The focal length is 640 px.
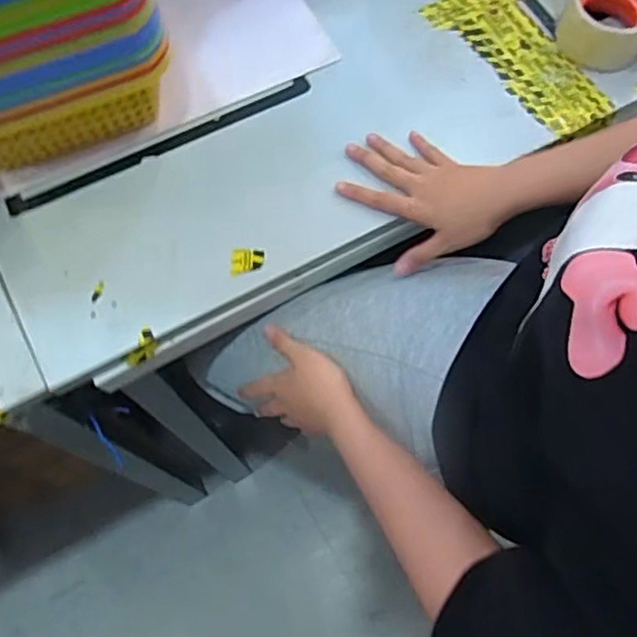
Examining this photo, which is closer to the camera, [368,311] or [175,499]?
[368,311]

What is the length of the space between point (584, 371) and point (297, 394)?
1.173 feet

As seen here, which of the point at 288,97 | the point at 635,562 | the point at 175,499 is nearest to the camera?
the point at 635,562

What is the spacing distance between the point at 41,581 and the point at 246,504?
1.287 feet

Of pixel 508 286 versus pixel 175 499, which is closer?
pixel 508 286

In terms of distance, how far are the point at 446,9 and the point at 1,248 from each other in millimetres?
509

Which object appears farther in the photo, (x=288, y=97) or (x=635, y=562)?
(x=288, y=97)

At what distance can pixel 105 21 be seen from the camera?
505 mm

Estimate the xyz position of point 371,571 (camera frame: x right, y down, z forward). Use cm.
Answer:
(9.9, 47.2, 117.2)

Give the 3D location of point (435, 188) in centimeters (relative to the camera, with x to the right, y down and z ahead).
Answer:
(10.6, -11.6, 57.1)

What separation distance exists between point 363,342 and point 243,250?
13.7 centimetres

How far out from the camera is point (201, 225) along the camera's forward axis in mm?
600

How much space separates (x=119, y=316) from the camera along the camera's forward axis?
0.572m

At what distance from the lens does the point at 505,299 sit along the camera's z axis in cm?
50.8

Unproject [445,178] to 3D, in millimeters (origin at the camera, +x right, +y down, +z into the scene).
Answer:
(114, -125, 571)

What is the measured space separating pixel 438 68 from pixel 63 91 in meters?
0.360

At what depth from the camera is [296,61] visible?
0.677 meters

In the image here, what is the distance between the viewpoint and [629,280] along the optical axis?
0.258 meters

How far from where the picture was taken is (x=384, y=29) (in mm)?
689

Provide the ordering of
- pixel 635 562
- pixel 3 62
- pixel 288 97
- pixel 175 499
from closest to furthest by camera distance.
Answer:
pixel 635 562, pixel 3 62, pixel 288 97, pixel 175 499

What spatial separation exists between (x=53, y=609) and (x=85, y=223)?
0.897 meters

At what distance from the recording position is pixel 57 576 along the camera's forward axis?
120.3 centimetres

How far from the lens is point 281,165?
627mm
